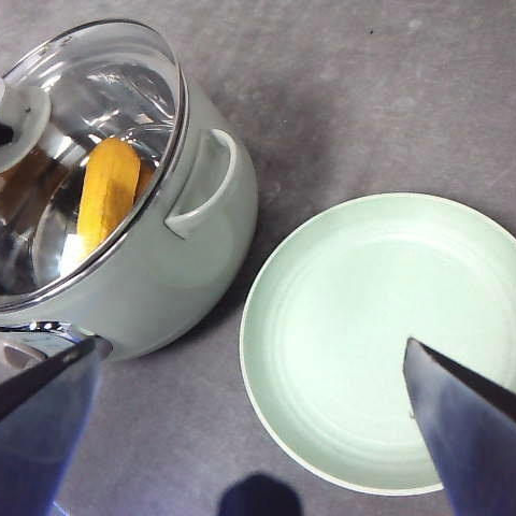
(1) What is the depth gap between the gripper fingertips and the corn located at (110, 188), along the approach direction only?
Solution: The gripper's remaining advance to be level with the corn located at (110, 188) is 27.5 cm.
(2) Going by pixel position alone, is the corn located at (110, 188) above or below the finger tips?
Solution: The corn located at (110, 188) appears above the finger tips in the frame.
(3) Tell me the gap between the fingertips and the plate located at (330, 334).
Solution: Straight-line range from the fingertips to the plate located at (330, 334): 22.8 cm.
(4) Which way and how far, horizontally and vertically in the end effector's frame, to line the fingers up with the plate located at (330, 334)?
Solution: To center the plate located at (330, 334) on the tool axis, the gripper moves 5.7 cm right and 10.8 cm down.
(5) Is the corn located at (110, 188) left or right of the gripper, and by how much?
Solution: To line the gripper up with the corn located at (110, 188), it needs to move 11.6 cm left.
